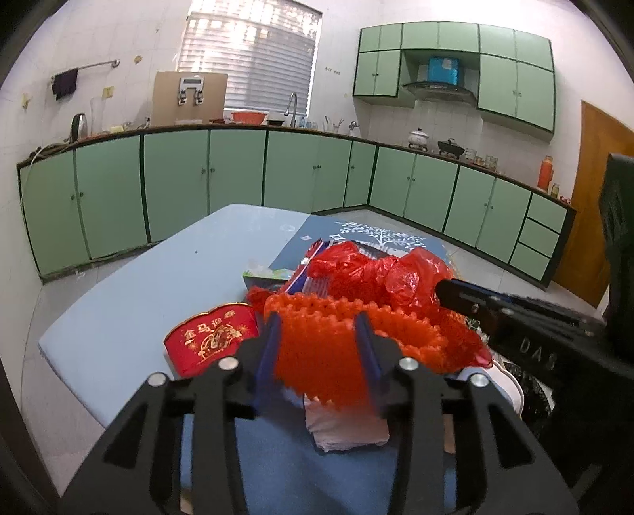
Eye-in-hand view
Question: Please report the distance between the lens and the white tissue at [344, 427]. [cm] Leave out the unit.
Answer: 14.0

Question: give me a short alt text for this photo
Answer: a black robotic gripper over a cluttered blue table in a kitchen with green cabinets.

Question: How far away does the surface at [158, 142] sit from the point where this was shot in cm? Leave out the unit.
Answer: 106.6

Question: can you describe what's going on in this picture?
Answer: a black two-fingered gripper is reaching over a blue-topped table with a pile of stuff on it, including a bumpy orange item, a shiny red plastic bag and a red container with gold designs. behind it is a kitchen with green cabinets along the white tiled walls, a range hood and a window with blinds.

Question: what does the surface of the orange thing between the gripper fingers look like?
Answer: bumpy, covered in little nubs

